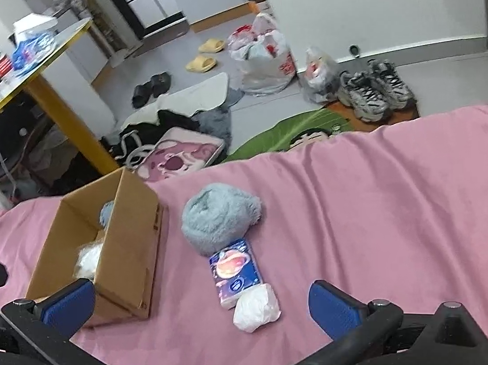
Input: If this photo were printed on thin paper and viewed from the printed side, on which side would the open cardboard box at 130,259 be: left or right?
A: left B: right
Output: A
Input: Between saying the open cardboard box at 130,259 is on the photo's right and saying it is on the photo's left, which is the mistake, the second or the first?
A: the first B: the second
Output: A
